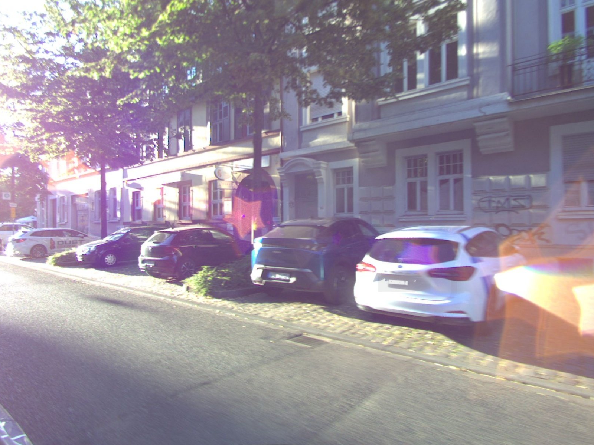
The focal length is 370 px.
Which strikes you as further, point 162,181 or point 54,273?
point 162,181

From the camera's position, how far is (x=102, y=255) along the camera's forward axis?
1326 centimetres

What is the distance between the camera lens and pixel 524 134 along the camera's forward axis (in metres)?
10.2

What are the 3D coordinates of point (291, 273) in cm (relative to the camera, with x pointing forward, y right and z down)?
(680, -10, 91)

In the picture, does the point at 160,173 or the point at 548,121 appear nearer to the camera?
the point at 548,121

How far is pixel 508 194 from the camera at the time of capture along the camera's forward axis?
406 inches

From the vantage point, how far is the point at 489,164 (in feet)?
35.0

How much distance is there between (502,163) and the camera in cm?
1049

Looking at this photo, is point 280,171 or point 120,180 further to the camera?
point 120,180

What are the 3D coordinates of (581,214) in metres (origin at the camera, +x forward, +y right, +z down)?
(9.29, 6.89, -0.18)

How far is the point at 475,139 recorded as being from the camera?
429 inches

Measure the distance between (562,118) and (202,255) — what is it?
396 inches

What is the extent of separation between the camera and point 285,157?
15275 mm

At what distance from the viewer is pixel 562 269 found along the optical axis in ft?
31.4

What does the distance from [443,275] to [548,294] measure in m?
4.76

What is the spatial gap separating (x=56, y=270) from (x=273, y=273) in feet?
34.8

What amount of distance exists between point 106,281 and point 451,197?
35.1ft

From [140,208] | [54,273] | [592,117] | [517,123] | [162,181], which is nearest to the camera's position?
[592,117]

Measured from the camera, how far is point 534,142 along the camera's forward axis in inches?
394

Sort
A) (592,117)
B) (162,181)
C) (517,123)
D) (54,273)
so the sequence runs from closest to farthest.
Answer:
(592,117)
(517,123)
(54,273)
(162,181)

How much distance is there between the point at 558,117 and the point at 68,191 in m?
34.2

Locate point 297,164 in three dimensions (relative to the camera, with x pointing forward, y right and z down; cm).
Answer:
(1456, -1, -221)

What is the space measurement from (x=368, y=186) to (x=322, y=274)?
23.1 feet
